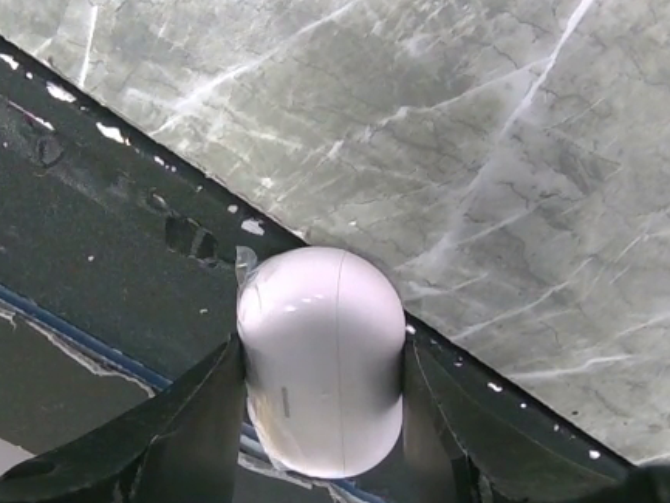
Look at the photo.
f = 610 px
Which is closest to the camera between the spot at pixel (73, 362) and the spot at pixel (259, 161)?
Answer: The spot at pixel (259, 161) sits closer.
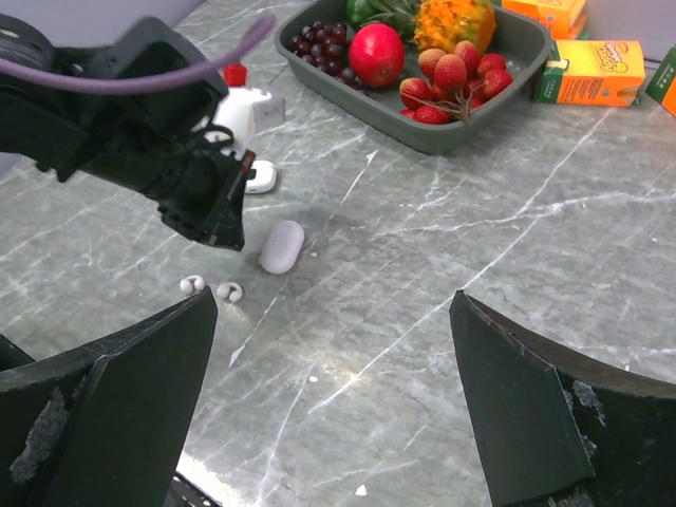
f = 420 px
Which is closest to the camera between the spot at pixel (355, 320) and the spot at pixel (29, 97)?
Answer: The spot at pixel (29, 97) sits closer.
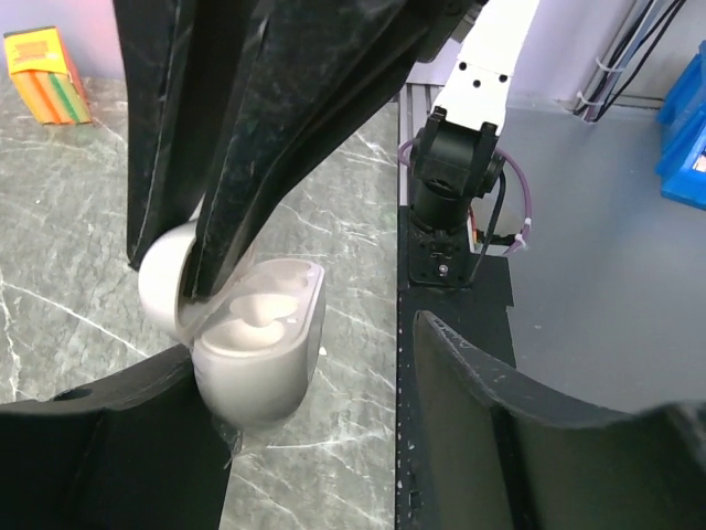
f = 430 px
Which is closest to the camera between the spot at pixel (506, 332) and the spot at pixel (159, 452)?
Answer: The spot at pixel (159, 452) sits closer.
